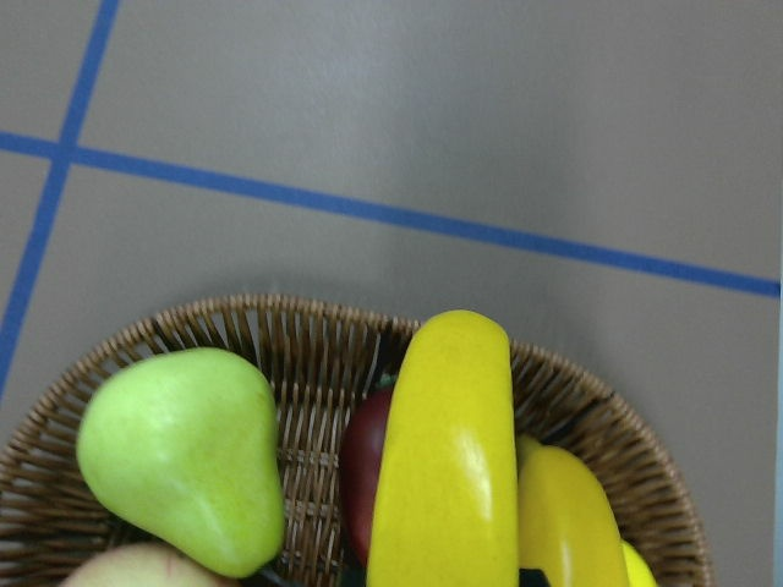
Is the green pear more than 0.03 m in width? yes
what is distance of the basket to the camera
Tell me briefly. Close to 0.255 m.
Which is the closer of the two, the banana or the green pear? Answer in a sentence. The nearer one is the banana.
